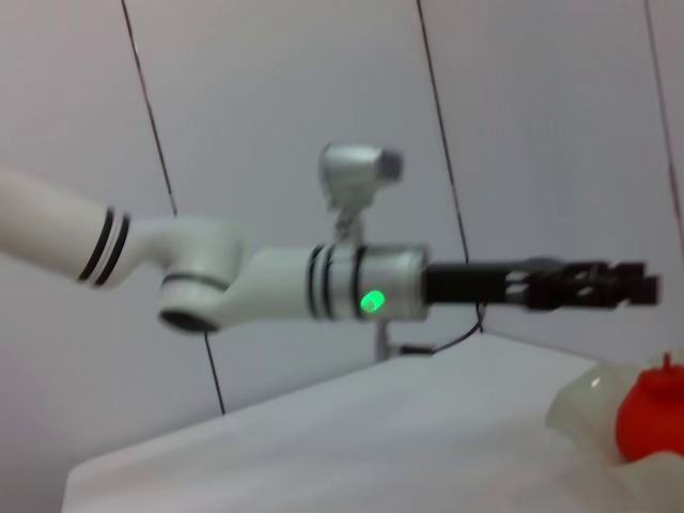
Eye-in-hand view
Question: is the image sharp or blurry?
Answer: fairly blurry

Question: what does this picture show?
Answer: a white robot arm with a black gripper reaches across a white table, with a red round object in a pale container at the right edge.

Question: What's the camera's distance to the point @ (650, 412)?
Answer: 18.8 in

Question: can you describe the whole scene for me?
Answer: a white robot arm with black bands and a glowing green light comes in from the left, with a silver camera-like device mounted on top and a black gripper at its end. below it is a plain white surface, and at the lower right a bright red round object with a small stem sits in a pale, translucent-looking container. the background is a light grey panelled wall with thin dark seams.

